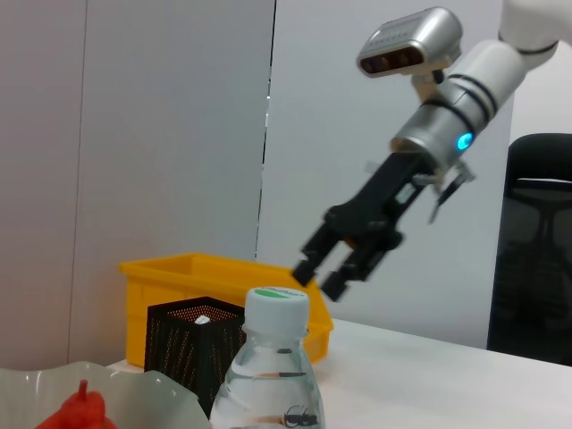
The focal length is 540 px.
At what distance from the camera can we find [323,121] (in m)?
0.93

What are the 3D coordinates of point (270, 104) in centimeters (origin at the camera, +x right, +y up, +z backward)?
(-1.6, 19.8, -95.8)

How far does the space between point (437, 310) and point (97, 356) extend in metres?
0.52

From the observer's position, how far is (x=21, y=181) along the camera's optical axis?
55.6cm

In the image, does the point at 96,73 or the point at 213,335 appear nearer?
the point at 213,335

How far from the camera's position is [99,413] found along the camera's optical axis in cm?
37.3

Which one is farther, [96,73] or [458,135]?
[96,73]

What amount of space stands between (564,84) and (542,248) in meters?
0.66

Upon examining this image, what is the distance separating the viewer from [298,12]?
36.70 inches

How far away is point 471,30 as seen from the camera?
84.3 centimetres

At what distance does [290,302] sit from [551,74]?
2325mm

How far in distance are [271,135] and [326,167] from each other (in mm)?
116

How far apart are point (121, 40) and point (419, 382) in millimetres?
542

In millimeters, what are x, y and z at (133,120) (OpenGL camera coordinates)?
(-182, 120, -681)

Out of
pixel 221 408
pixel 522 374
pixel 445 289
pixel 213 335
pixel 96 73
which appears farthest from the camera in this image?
pixel 445 289

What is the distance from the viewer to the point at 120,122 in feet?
2.17

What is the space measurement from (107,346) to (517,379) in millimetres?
515

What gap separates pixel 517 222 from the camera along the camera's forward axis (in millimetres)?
2214

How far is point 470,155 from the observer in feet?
2.81

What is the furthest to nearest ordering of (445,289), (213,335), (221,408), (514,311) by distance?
(514,311) > (445,289) > (213,335) > (221,408)

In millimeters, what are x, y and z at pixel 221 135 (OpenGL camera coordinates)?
(-91, 127, -848)

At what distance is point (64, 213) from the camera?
23.78 inches

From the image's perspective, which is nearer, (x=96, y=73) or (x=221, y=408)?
(x=221, y=408)
